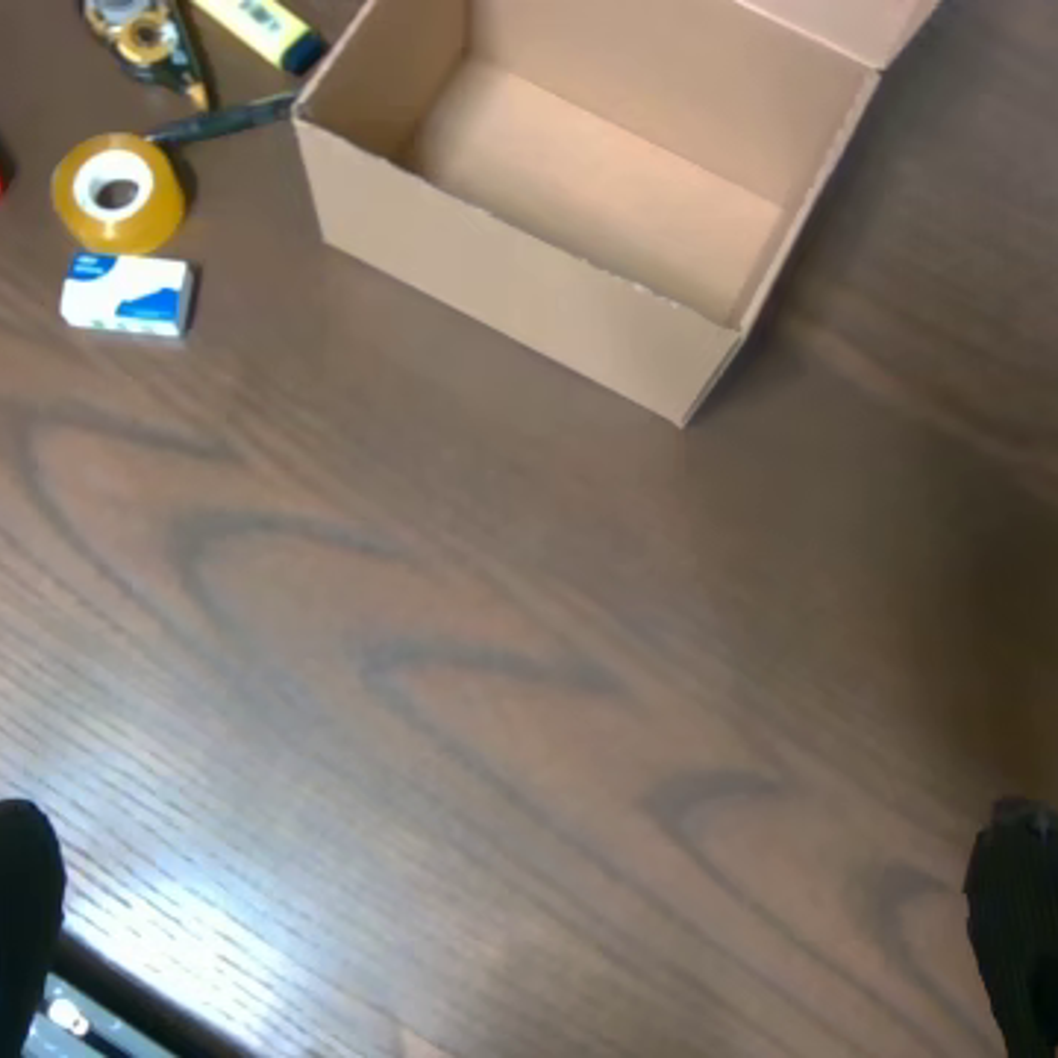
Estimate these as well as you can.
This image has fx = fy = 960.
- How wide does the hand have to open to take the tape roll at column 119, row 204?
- 5.3 cm.
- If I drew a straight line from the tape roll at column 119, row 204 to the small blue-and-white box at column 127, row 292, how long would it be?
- 5.1 cm.
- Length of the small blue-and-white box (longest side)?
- 5.6 cm.
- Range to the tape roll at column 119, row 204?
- 44.6 cm.
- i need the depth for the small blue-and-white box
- 42.8 cm.
